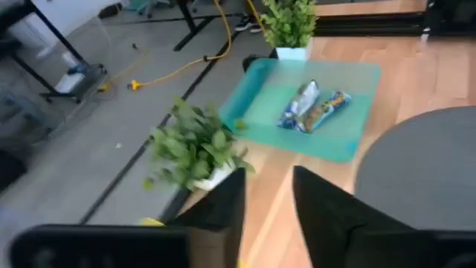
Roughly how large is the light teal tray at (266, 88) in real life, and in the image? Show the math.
Physical size ~ 26.2 cm
Edges: (238, 85), (367, 116)
Size in pixels = sqrt((367 - 238)**2 + (116 - 85)**2) = 133 px
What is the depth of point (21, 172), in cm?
218.4
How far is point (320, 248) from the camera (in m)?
0.074
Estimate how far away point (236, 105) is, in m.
0.519
